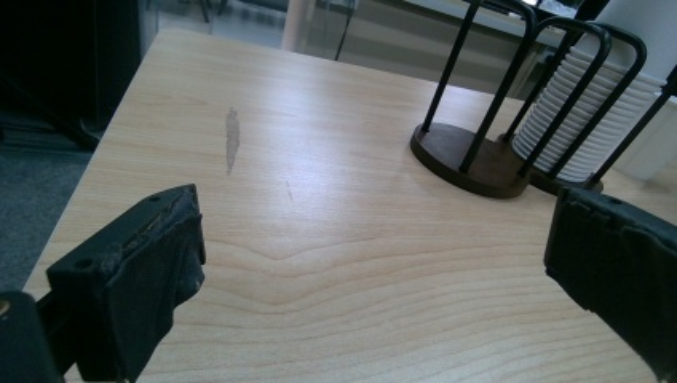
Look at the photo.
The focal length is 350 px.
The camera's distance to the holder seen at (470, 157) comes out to 0.268 m.
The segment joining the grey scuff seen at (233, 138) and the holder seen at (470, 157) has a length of 0.177 m.
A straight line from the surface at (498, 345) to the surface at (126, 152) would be 0.219 m long.
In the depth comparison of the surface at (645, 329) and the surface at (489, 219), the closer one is the surface at (645, 329).
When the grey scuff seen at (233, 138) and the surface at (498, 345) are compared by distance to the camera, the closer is the surface at (498, 345).
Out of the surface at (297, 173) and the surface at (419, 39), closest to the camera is the surface at (297, 173).
